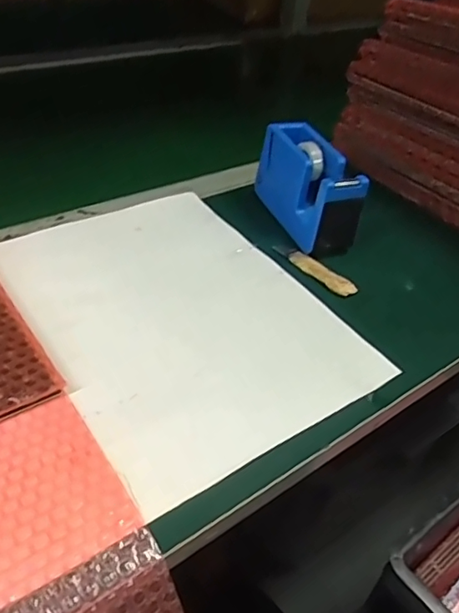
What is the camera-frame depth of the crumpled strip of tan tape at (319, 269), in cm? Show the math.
Edges: (273, 245), (354, 294)
Physical span across the line of sight: about 8.7 cm
Span in the image = sqrt((354 - 273)^2 + (294 - 245)^2) = 95 px
Focal length: about 550 px
Distance = focal length * physical span / span in the image = 550 * 8.7 / 95 = 50.4 cm
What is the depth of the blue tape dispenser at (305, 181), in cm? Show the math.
Edges: (262, 147), (355, 233)
Physical span across the line of sight: about 12.3 cm
Span in the image = sqrt((355 - 262)^2 + (233 - 147)^2) = 127 px
Distance = focal length * physical span / span in the image = 550 * 12.3 / 127 = 53.3 cm
